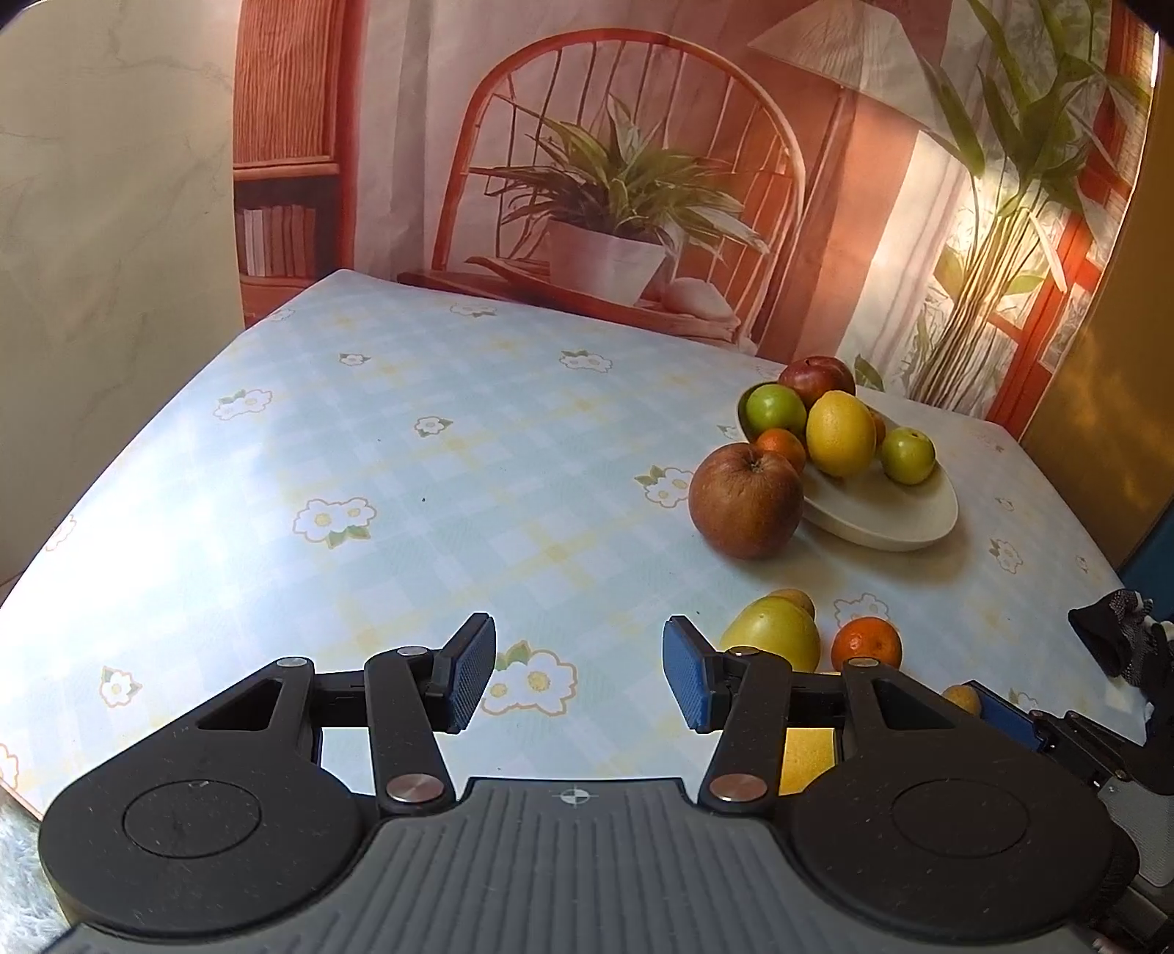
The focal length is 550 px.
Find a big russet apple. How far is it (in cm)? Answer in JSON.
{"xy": [743, 492], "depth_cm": 28.0}
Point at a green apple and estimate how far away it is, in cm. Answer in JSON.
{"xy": [907, 452], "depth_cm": 37.5}
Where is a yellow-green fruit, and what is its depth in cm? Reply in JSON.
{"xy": [772, 624], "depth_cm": 21.9}
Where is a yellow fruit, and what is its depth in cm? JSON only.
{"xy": [841, 432], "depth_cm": 34.9}
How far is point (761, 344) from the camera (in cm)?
65.5
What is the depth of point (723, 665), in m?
0.106
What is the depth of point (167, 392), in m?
0.790
